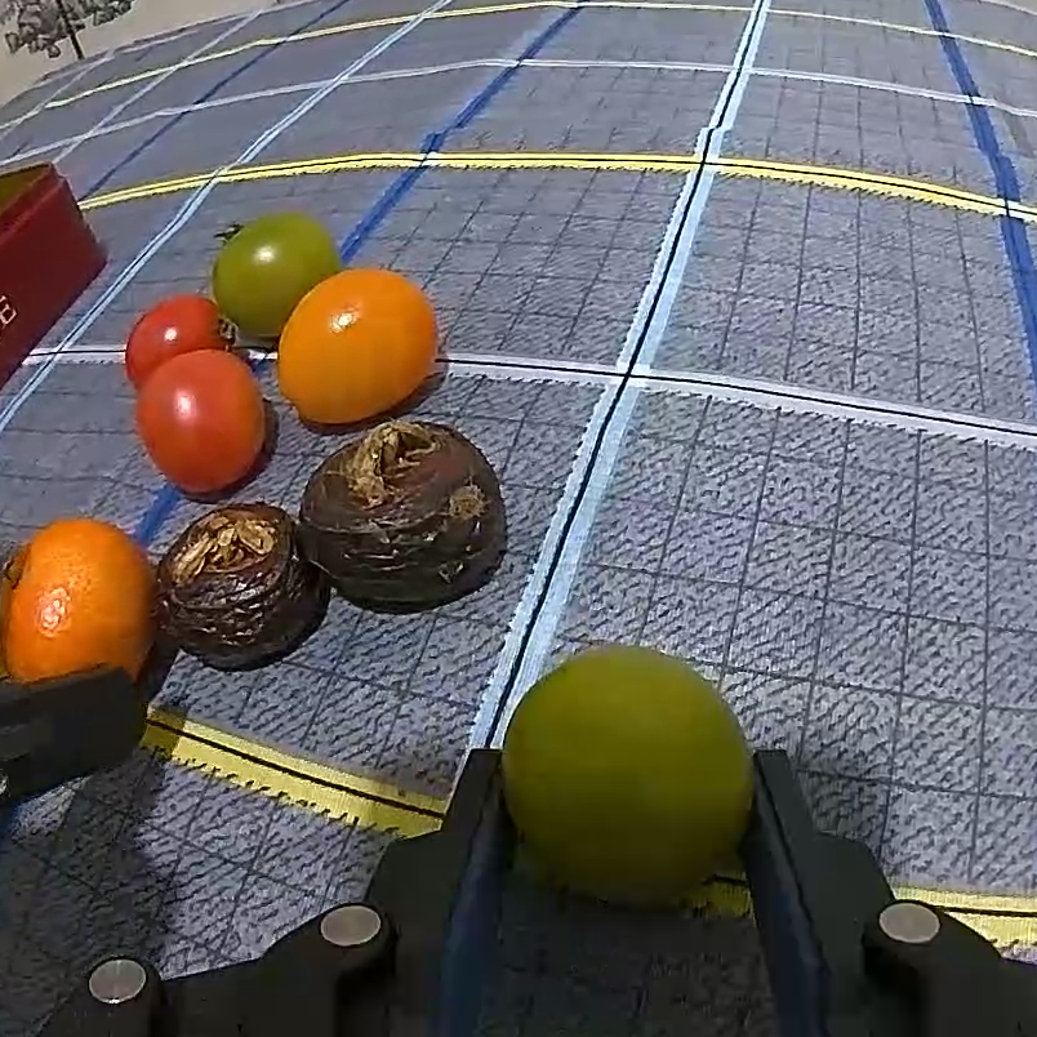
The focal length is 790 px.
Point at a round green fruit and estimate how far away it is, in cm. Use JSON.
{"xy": [626, 757], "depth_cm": 9.9}
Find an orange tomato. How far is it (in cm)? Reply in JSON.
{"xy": [360, 338], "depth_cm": 16.3}
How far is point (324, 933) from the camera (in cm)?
7.3
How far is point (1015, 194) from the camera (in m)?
0.229
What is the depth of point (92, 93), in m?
0.441
